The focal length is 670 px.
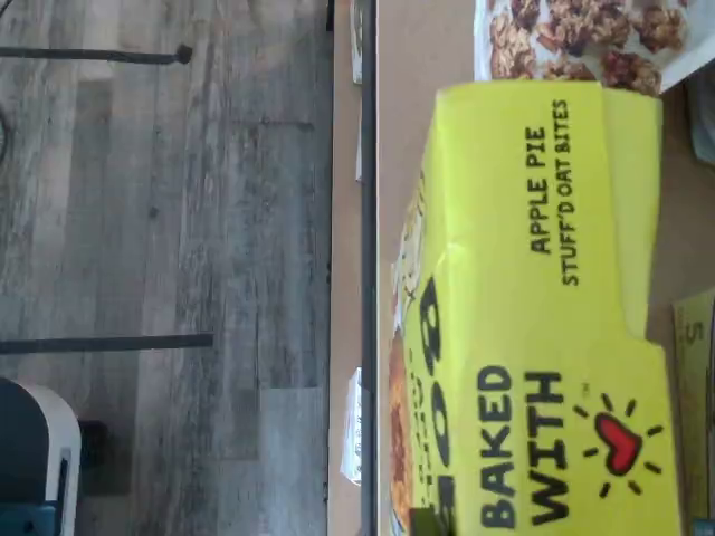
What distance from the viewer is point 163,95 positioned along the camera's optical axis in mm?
1079

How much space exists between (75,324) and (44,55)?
0.445 meters

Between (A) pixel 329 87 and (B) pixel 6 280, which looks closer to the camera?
(B) pixel 6 280

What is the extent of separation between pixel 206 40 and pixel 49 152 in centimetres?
30.5

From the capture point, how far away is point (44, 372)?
96.0 cm

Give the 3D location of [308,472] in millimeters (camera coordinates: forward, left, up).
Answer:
(959, 83, -274)

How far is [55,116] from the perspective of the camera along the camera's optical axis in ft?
3.464

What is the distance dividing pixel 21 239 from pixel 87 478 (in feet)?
1.192

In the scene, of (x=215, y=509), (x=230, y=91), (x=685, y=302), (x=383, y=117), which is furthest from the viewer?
(x=230, y=91)

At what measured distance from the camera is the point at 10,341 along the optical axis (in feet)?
3.171

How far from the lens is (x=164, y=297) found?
3.280ft

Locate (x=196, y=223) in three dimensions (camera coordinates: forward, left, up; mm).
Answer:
(1031, 262, 86)

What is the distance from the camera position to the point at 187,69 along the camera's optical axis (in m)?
1.093

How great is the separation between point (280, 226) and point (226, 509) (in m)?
0.419

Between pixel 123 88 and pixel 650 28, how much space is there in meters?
1.012

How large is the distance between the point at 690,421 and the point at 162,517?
0.817 metres

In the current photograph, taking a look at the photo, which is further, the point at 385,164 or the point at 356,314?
the point at 356,314

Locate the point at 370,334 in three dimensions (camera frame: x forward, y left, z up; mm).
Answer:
(307, -1, -25)

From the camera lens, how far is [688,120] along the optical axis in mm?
317

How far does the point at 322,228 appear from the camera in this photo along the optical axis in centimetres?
104.8

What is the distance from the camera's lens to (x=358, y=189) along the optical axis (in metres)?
0.992

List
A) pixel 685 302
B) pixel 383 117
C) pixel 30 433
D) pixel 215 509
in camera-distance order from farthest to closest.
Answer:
pixel 215 509 → pixel 30 433 → pixel 383 117 → pixel 685 302

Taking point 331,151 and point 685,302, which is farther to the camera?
point 331,151
